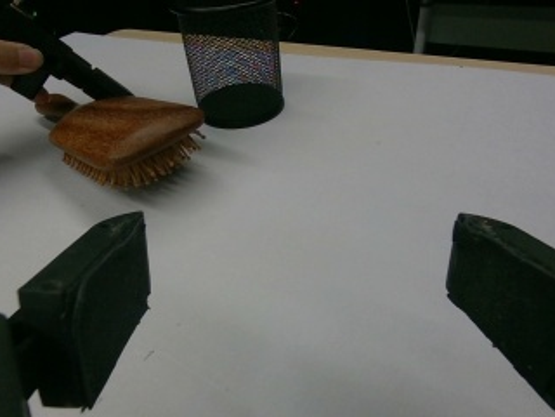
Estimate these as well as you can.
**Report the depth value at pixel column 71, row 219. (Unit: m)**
approx. 0.253 metres

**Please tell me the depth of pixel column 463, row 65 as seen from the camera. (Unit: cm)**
approx. 42.3 centimetres

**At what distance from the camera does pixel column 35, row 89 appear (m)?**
approx. 0.293 metres

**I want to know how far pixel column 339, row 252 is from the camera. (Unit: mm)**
approx. 216 millimetres

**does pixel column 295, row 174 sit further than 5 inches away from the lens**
yes

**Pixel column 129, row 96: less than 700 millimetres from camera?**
yes

